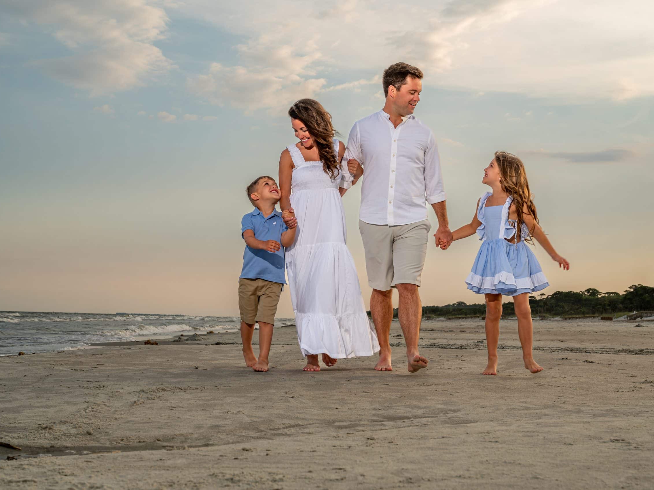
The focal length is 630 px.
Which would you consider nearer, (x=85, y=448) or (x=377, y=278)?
(x=85, y=448)

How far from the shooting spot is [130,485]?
2.02 meters

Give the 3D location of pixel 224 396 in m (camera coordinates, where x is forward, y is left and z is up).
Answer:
(4.00, 0.65, -0.97)

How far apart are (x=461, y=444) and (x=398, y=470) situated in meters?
0.48

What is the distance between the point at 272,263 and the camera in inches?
229

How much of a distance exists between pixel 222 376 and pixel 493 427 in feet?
9.18

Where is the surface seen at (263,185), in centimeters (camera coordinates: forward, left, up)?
(593, 60, 56)

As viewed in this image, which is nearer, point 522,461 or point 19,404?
point 522,461

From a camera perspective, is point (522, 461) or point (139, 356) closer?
point (522, 461)

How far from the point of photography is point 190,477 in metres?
2.11

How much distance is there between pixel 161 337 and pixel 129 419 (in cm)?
1302

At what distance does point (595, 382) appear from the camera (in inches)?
185

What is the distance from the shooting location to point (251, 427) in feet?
10.2

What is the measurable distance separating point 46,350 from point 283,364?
21.0 ft

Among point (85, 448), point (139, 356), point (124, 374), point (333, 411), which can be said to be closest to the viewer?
point (85, 448)

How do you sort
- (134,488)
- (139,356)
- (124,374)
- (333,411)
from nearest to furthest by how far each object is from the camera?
(134,488) < (333,411) < (124,374) < (139,356)

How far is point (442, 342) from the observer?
10.8m

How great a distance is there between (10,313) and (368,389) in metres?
45.5

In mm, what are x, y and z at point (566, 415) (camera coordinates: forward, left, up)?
(3311, -1269, -901)

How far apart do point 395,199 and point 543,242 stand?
146 cm

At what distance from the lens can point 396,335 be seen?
43.4 feet

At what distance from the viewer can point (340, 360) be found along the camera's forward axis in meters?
6.80

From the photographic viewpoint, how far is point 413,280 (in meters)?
5.37
